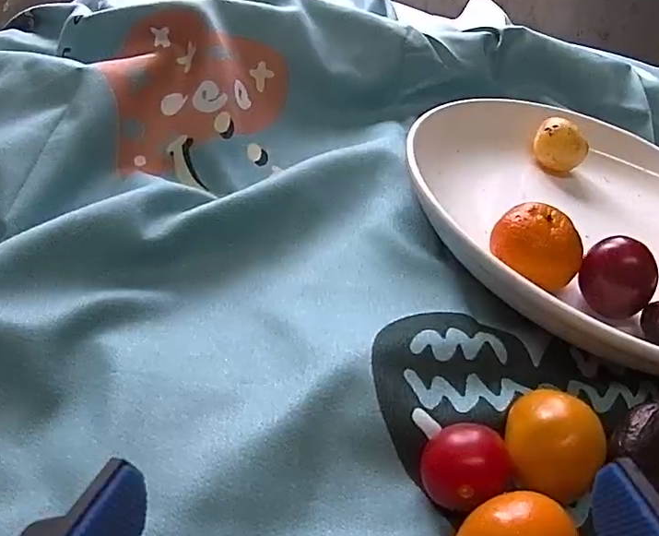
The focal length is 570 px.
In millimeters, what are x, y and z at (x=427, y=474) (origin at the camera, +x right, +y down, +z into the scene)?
(31, 65, 169)

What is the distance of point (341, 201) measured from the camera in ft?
0.958

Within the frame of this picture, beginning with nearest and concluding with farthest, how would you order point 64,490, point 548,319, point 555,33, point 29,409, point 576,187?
1. point 64,490
2. point 29,409
3. point 548,319
4. point 576,187
5. point 555,33

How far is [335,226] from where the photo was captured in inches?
11.11

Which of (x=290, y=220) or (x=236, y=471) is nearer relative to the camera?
(x=236, y=471)

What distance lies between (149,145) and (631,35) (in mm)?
1135

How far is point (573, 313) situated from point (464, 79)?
26.4 centimetres

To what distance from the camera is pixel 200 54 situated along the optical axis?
31.5 cm

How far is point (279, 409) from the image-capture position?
0.185 meters

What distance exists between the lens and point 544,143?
13.92 inches

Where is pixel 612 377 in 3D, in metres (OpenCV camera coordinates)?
(0.124, 0.047, 0.223)

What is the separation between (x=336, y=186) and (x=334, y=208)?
0.043 feet

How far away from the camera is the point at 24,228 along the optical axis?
0.225 metres

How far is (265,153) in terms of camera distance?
1.070ft

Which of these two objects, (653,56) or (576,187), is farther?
(653,56)

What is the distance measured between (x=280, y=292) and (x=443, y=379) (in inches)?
3.14

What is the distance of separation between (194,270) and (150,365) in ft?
0.185

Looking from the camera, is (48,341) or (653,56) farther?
(653,56)

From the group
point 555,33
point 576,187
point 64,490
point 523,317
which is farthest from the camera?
point 555,33

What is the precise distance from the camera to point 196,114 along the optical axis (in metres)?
0.300

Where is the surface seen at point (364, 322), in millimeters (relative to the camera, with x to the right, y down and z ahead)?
(14, 22, 229)

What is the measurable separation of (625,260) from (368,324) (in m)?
0.122

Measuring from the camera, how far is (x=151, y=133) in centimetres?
29.9
